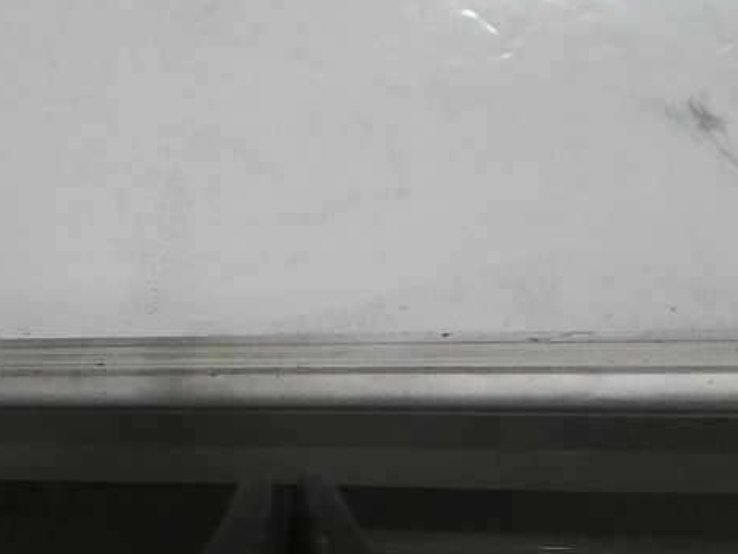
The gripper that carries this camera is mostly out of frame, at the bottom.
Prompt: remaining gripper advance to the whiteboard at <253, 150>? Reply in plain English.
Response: Approx. 12.2cm.

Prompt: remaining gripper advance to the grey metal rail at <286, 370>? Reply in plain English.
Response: Approx. 9.5cm.

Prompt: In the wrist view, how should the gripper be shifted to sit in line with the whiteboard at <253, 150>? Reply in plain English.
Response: 0.7cm to the left and 3.7cm up should do it.

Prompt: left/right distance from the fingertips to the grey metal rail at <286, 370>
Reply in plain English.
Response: 0.2cm to the right to line up with the grey metal rail at <286, 370>.

